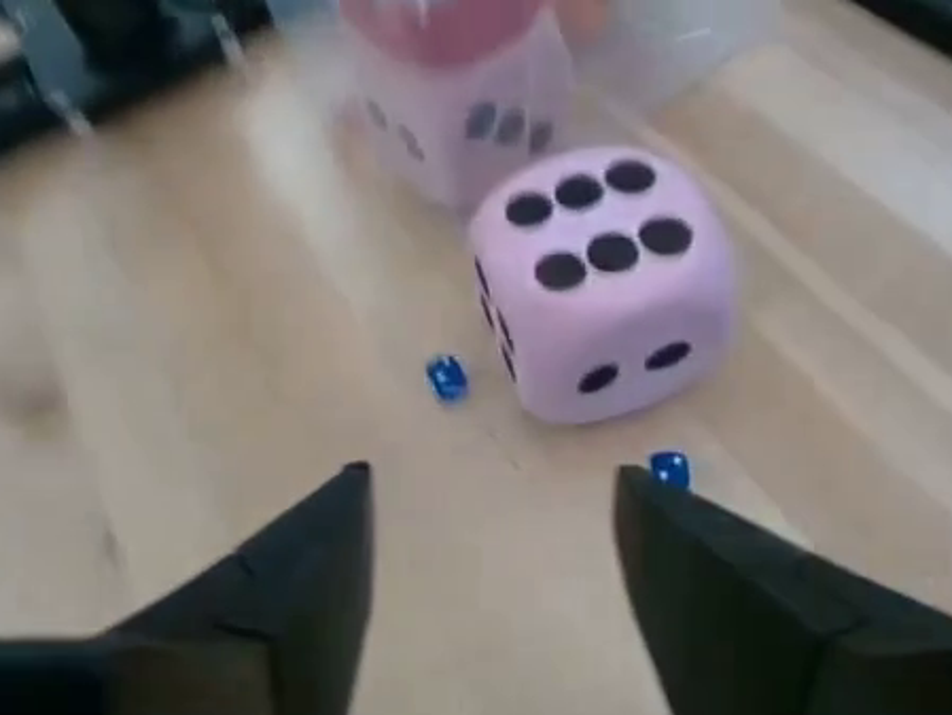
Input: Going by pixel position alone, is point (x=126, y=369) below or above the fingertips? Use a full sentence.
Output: Point (x=126, y=369) appears above the fingertips in the picture.
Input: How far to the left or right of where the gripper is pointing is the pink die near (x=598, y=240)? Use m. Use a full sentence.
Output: Relative to the jaws, the side-to-side position of the pink die near (x=598, y=240) is 0.04 metres to the right.
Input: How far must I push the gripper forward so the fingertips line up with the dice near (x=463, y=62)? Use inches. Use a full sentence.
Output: The dice near (x=463, y=62) lies ahead of the gripper tips, along the gripper axis, by 8 inches.
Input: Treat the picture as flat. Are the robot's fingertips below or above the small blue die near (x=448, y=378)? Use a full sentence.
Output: In the picture, the robot's fingertips are below the small blue die near (x=448, y=378).
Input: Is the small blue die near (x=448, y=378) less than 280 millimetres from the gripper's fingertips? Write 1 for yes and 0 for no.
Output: 1
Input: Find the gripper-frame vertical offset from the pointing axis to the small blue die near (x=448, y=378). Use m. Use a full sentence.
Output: In the gripper's frame, the vertical correction needed to align with the small blue die near (x=448, y=378) is 0.05 metres down.
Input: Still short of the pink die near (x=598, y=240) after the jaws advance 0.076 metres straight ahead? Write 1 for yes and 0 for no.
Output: 1
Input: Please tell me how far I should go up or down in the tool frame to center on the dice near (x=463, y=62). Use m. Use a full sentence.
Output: For the arm to point straight at the dice near (x=463, y=62), its up/down shift in the gripper frame is 0.08 metres up.
